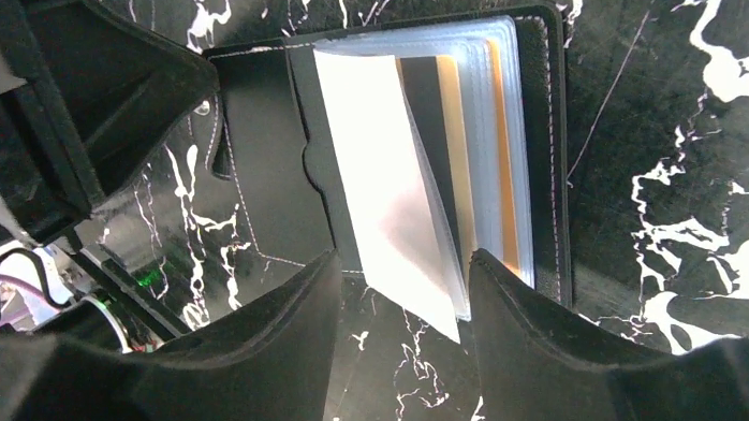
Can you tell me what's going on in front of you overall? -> A black stitched wallet or card holder lies open on a dark surface with white marble-like veins, with a white sheet and some cards or papers in it. My two dark gripper fingers are at the bottom of the view, close to the white sheet. A bulky black object is at the upper left, with some colourful clutter below it.
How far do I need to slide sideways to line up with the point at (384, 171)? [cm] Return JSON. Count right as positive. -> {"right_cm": -0.7}
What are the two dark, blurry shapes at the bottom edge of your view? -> They are the fingers of my gripper.
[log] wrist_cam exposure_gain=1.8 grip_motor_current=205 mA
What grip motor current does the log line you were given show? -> 205 mA
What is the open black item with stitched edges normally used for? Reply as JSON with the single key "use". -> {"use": "holding cards and papers"}
